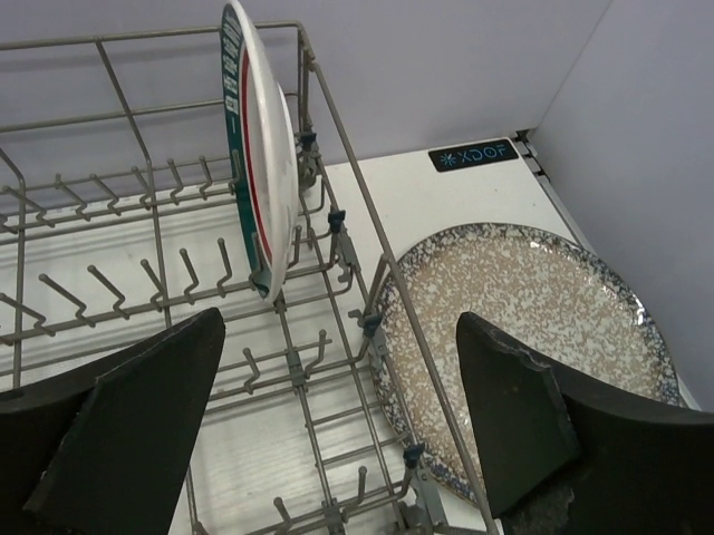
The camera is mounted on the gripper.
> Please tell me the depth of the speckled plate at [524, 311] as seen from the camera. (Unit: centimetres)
42.1 centimetres
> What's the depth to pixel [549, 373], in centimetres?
9.1 centimetres
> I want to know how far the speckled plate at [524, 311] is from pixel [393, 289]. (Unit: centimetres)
13.2 centimetres
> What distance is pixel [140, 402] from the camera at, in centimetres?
9.2 centimetres
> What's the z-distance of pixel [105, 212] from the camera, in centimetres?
39.2 centimetres
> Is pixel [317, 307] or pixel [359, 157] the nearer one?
pixel [317, 307]
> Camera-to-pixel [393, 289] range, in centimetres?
40.2 centimetres
